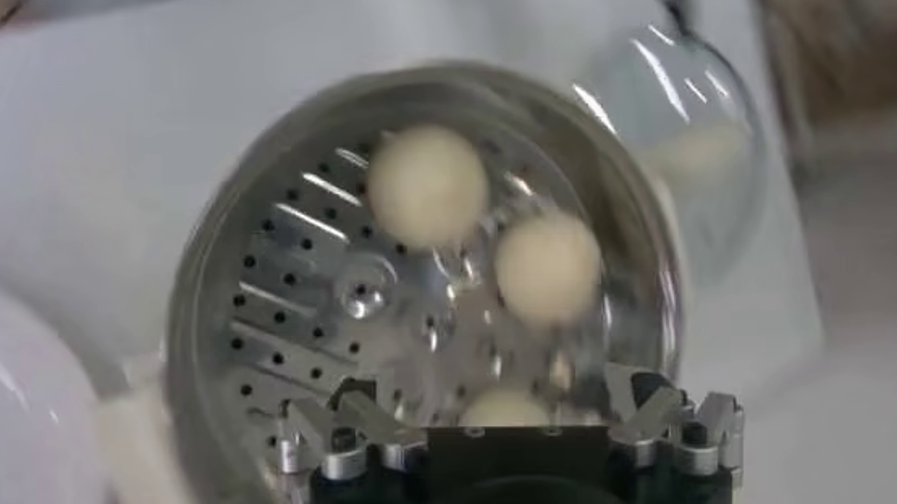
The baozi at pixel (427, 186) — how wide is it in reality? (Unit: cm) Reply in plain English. From the image, the width of the baozi at pixel (427, 186) is estimated at 7.3 cm.
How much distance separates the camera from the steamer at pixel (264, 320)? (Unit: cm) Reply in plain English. The steamer at pixel (264, 320) is at a depth of 31.2 cm.
